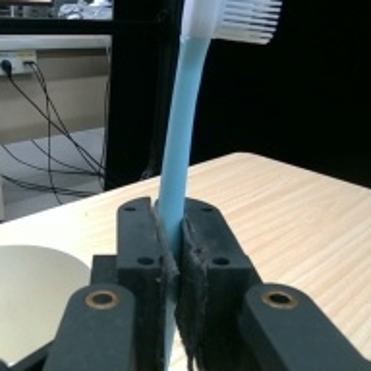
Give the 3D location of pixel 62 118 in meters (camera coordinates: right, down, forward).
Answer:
(-0.515, -0.279, 1.721)

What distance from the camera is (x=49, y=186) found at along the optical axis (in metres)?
2.012

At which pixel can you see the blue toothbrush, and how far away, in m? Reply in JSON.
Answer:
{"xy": [184, 136], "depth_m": 0.094}

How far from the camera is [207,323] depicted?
0.080m

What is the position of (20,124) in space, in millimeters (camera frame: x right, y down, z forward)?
(-656, -242, 1607)

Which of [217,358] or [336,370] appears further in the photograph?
[217,358]

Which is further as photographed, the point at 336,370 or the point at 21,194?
the point at 21,194

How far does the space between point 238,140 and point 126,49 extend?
1.508 feet

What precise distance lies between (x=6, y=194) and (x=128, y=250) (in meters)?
2.001

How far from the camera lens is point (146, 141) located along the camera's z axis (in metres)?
1.522

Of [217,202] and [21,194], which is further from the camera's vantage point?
[21,194]

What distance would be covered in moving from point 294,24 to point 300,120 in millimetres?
251

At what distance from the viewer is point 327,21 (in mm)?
1108

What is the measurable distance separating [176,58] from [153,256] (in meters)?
1.346

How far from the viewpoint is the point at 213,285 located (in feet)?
0.257

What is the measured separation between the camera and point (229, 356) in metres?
0.083

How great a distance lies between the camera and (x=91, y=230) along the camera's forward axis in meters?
0.392

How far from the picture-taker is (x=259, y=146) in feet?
4.239
